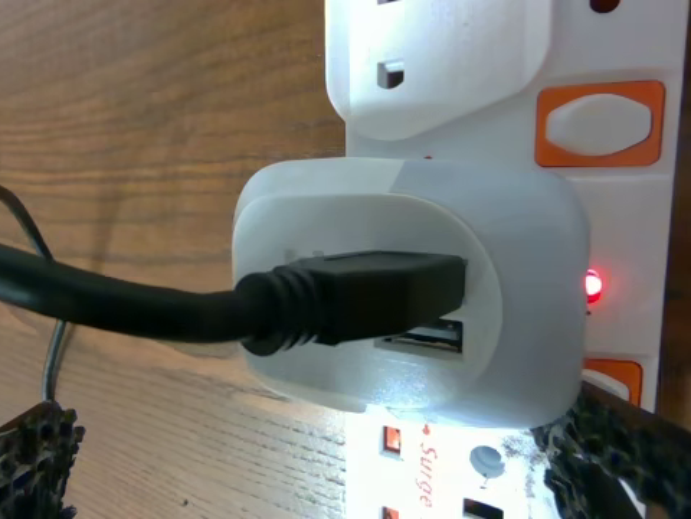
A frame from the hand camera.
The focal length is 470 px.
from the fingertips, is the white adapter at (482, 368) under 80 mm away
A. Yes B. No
A
